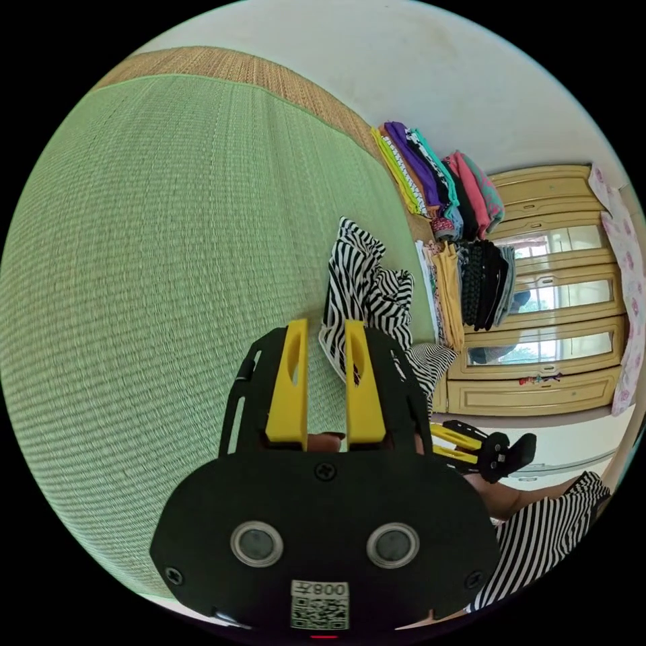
Q: How much more remote from the camera is point x=389, y=163 than point x=262, y=215? No need to be exact. Reply in plain English.
A: The depth offset of point x=389, y=163 relative to point x=262, y=215 is 28 cm.
Q: Does point x=211, y=340 lie farther from the camera than point x=319, y=379? Return a boolean.
A: False
Q: Depth reading at point x=269, y=201? No need to be exact. Reply in plain English.
A: Point x=269, y=201 sits 15 cm from the camera.
